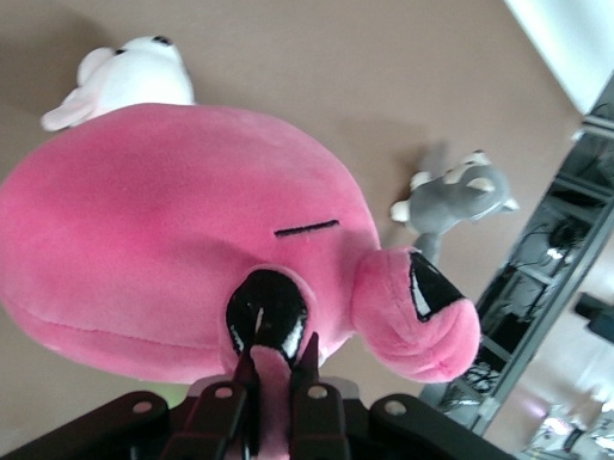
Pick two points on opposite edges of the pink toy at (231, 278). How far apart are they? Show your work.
Real span: about 11.4 cm
Edges: (162, 382), (321, 144)
Span in pixels = sqrt((321 - 162)^2 + (382 - 144)^2) = 286 px
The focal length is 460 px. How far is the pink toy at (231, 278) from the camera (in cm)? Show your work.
Distance = focal length * real span / span in pixels = 460 * 11.4 / 286 = 18.3 cm
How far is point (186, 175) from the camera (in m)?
0.17
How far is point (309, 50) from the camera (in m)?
0.66
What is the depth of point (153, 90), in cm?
40.6
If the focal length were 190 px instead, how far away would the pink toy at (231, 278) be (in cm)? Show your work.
Distance = focal length * real span / span in pixels = 190 * 11.4 / 286 = 7.6 cm
